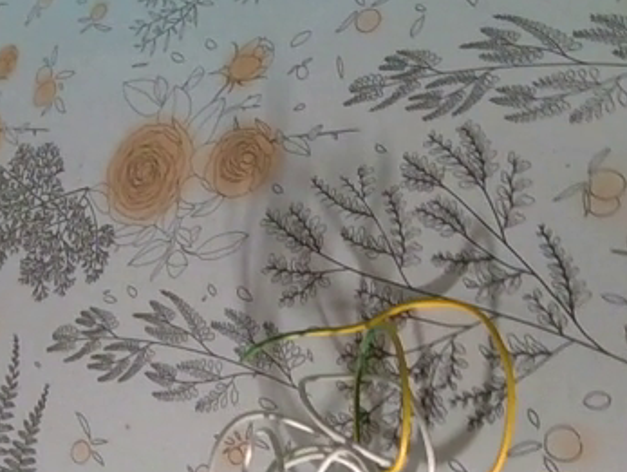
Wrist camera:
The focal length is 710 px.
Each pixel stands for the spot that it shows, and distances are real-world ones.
**From the spot at pixel (233, 277), how far is the spot at pixel (197, 228)? Answer in a sentence.**
As the crow flies, the spot at pixel (233, 277) to the spot at pixel (197, 228) is 2.5 cm.

**What is the depth value of the spot at pixel (233, 277)? Answer in a sentence.**
The depth at the spot at pixel (233, 277) is 23.5 cm.

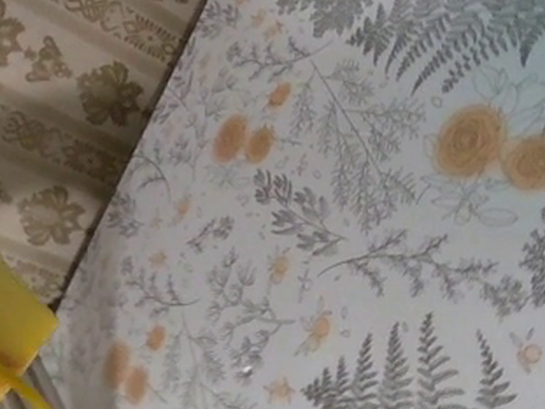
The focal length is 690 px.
**From the spot at pixel (370, 71), how far is the spot at pixel (326, 130)? Answer in a sentence.**
As the crow flies, the spot at pixel (370, 71) to the spot at pixel (326, 130) is 4.6 cm.

**What is the depth value of the spot at pixel (458, 146)? Answer in a sentence.**
The depth at the spot at pixel (458, 146) is 36.9 cm.

